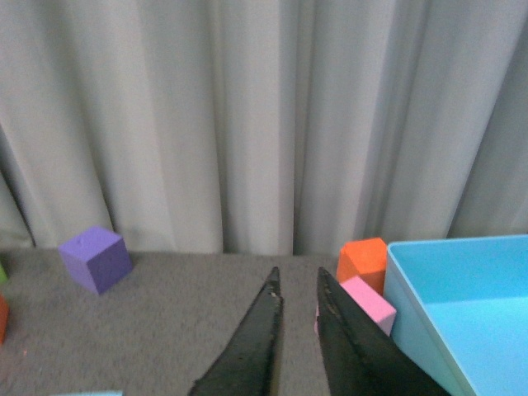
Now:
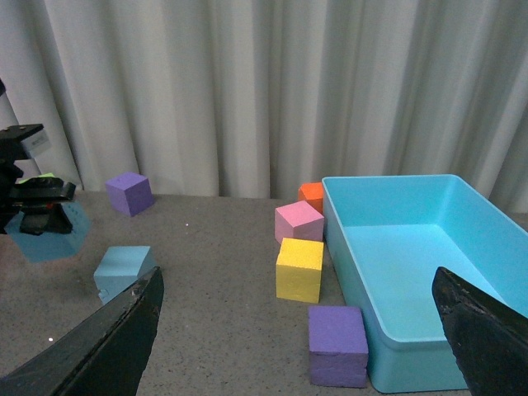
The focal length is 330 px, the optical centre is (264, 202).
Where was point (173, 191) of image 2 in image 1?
[160, 247]
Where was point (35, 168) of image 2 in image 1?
out of view
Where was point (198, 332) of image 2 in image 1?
out of view
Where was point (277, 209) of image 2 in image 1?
hidden
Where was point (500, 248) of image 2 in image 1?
out of view
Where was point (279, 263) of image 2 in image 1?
out of view
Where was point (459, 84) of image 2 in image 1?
out of view
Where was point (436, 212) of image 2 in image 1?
out of view
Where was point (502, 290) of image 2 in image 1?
out of view
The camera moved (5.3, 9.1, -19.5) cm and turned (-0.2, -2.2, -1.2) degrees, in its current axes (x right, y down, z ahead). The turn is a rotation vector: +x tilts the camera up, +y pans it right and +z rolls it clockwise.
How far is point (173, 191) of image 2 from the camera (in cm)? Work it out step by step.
In image 1: (160, 247)
Lens distortion: small
Without the rotation = (160, 247) rotated by (0.2, 2.2, 1.2) degrees = (173, 243)
Disparity in y = 243 - 191 = 52 px
Pixels from centre = 243 - 202 = 41 px
Depth = (focal length × move down - pixels from centre × move ahead) / disparity = (330 × 9.1 - 41 × (-19.5)) / 52 = (3003 - (-799.5)) / 52 = 3802.5 / 52 = 73.1 cm
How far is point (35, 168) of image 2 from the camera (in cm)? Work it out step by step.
In image 1: out of view, so can't triangulate
Depth ≈ 71.9 cm
